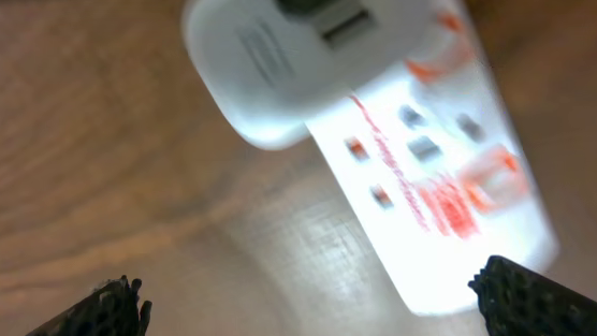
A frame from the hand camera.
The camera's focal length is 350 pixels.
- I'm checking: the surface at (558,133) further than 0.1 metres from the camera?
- Yes.
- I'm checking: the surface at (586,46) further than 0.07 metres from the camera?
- Yes.
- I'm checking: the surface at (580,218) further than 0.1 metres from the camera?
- Yes.
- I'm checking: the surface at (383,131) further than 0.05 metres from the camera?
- Yes.
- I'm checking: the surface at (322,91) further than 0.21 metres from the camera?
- No.
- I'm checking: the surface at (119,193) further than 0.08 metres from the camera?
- Yes.
